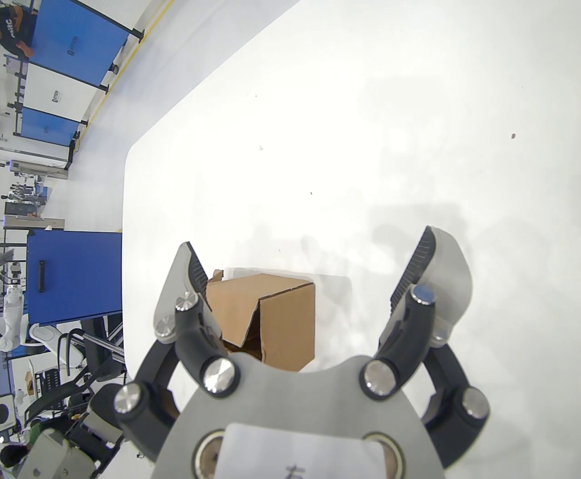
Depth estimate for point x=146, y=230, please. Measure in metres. 0.475 metres.
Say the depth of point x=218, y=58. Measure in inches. 60.3 inches.
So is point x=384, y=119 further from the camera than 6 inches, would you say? Yes.
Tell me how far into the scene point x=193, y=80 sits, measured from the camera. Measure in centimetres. 170.8 centimetres.
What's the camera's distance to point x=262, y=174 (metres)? 0.284 metres.
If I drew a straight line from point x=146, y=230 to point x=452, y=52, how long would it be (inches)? 22.7 inches.
